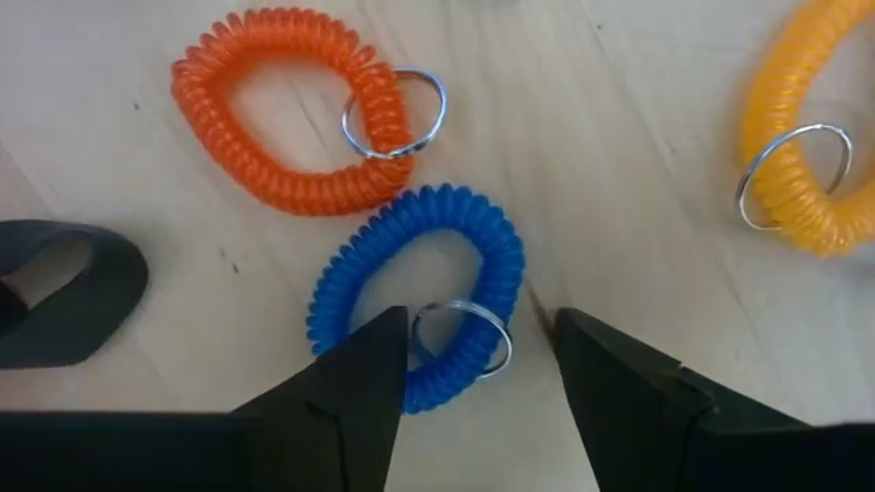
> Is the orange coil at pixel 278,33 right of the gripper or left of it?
left
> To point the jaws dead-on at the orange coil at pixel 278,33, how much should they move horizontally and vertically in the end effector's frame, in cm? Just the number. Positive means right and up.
(-4.6, 6.7)
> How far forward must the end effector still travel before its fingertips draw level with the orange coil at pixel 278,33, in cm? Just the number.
1.2
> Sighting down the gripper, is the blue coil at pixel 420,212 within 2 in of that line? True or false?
True.
